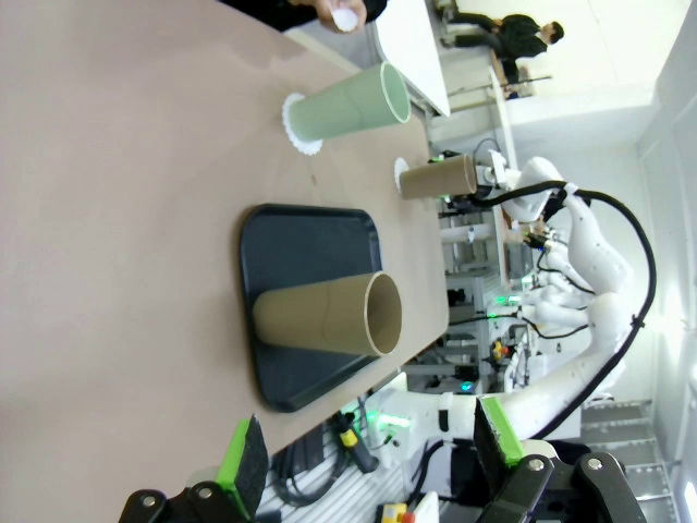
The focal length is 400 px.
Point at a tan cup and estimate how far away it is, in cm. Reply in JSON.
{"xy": [350, 315], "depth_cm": 36.6}
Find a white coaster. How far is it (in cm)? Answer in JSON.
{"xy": [308, 147], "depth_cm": 57.8}
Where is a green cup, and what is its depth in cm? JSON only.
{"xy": [371, 100], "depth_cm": 46.9}
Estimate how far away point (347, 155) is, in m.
0.678
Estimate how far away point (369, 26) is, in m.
0.883
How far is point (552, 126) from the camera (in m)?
3.253
